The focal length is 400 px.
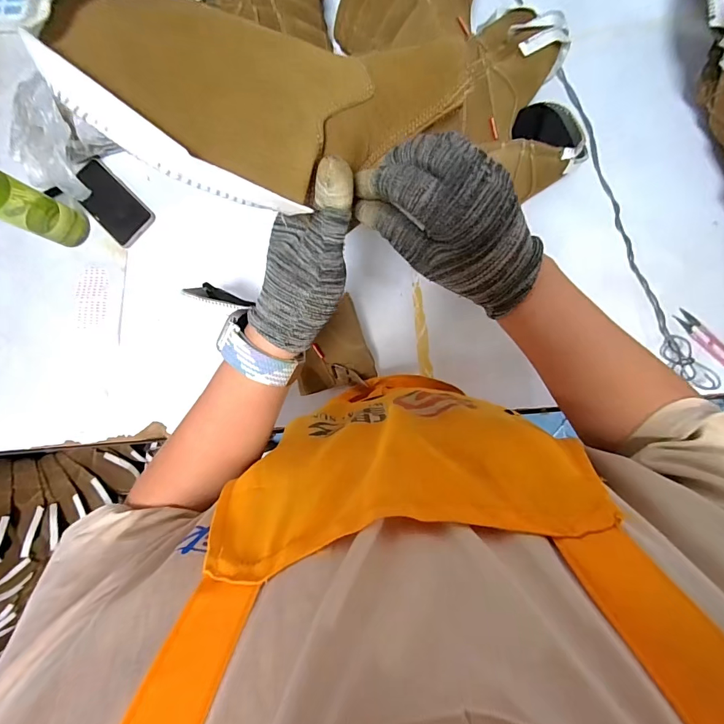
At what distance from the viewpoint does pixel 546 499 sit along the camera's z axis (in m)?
0.220

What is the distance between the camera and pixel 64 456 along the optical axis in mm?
1318

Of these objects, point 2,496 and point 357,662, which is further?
point 2,496

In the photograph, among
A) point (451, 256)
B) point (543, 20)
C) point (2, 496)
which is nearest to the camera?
point (451, 256)

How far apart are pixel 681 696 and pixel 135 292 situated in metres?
0.758

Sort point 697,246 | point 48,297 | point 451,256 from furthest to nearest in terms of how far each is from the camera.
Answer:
point 48,297 > point 697,246 > point 451,256

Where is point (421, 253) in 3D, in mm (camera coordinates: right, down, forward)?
(40, -74, 274)

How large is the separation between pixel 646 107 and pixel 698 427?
0.578 metres

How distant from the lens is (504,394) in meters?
0.645

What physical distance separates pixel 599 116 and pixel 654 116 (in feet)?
0.242

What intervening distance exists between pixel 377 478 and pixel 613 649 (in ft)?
0.442

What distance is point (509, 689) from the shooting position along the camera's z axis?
14.6cm

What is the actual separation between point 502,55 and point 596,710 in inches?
25.38

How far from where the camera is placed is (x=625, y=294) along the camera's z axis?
1.982 ft

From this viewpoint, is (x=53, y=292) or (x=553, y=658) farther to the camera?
(x=53, y=292)

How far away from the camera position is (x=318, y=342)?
1.740 ft

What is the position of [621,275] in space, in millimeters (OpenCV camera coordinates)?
(382, -130, 605)

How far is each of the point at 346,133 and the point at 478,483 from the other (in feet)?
0.752

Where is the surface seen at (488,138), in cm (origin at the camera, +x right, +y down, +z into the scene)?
(16.6, -29.3, 52.5)

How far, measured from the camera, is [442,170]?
0.240 meters

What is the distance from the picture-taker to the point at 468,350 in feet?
2.152

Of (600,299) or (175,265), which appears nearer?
(600,299)

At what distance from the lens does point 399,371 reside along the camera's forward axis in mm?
639
